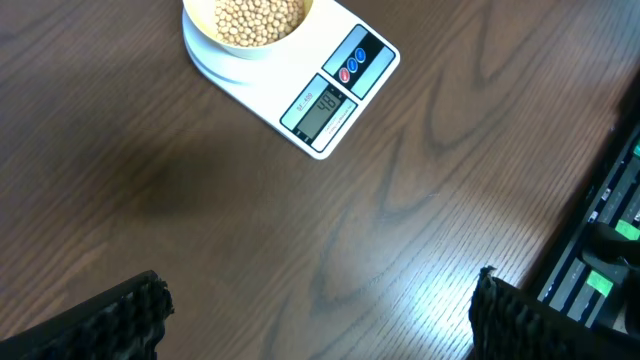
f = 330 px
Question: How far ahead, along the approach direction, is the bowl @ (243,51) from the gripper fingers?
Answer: Approx. 23.7 centimetres.

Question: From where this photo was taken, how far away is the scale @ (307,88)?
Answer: The depth is 34.2 centimetres.

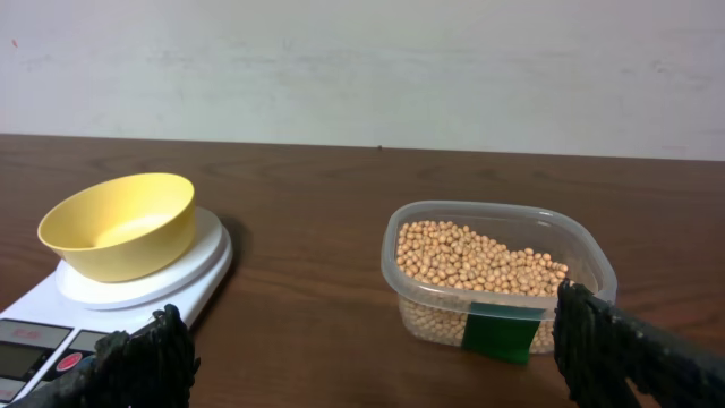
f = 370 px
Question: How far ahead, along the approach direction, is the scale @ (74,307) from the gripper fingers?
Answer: Approx. 16.1 centimetres.

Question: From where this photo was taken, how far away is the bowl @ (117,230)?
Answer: The depth is 35.0 centimetres.

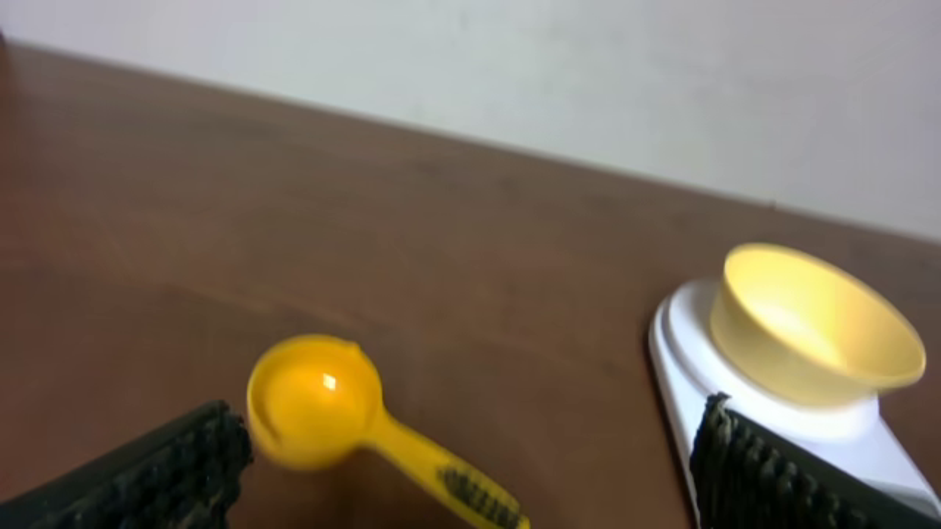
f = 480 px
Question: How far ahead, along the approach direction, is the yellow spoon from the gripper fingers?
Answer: Approx. 12.1 centimetres.

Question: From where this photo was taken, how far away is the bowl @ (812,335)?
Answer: The depth is 33.6 centimetres.

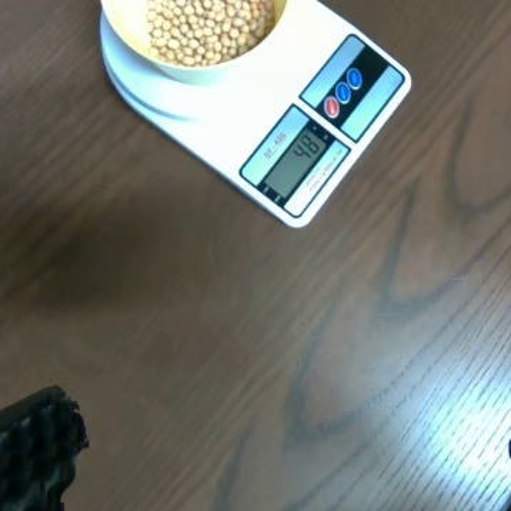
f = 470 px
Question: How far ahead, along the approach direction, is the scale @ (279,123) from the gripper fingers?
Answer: Approx. 28.0 centimetres.

